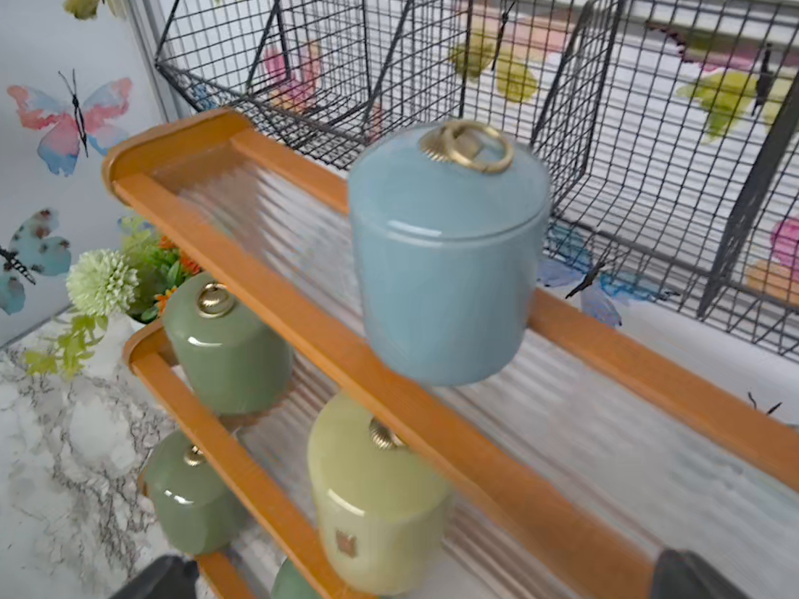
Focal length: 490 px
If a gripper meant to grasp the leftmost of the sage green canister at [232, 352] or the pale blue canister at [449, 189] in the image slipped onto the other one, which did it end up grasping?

the pale blue canister

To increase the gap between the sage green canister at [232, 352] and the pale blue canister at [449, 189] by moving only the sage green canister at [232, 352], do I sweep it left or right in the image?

left

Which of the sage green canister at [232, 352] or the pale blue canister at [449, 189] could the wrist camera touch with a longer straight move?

the sage green canister

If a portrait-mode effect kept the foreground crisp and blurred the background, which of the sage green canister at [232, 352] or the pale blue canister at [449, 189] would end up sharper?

the pale blue canister

